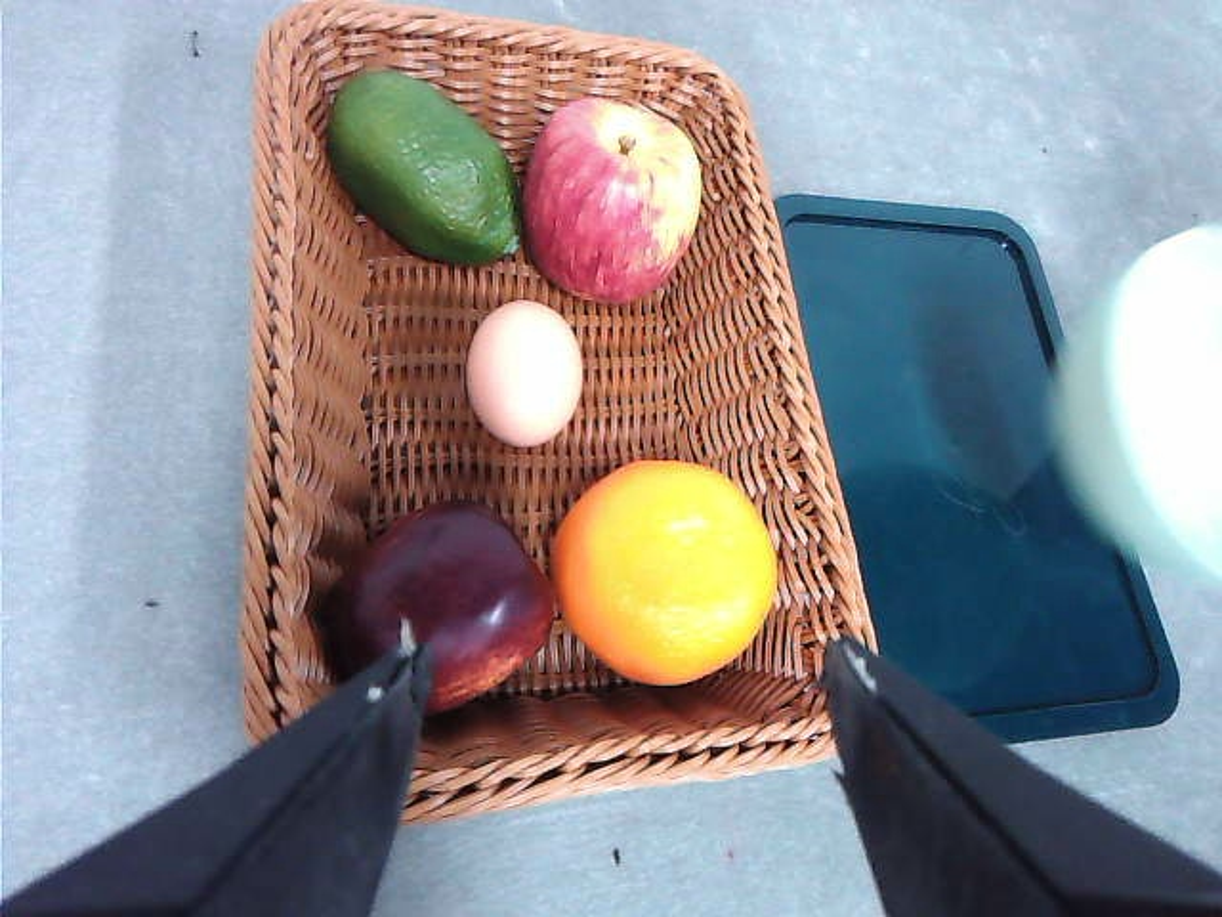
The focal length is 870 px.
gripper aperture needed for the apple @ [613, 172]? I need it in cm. 6.7
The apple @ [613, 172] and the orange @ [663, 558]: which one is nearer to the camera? orange
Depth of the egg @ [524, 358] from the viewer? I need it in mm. 315
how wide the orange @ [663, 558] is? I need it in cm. 7.3
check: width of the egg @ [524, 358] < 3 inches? Yep.
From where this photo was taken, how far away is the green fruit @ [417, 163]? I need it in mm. 322
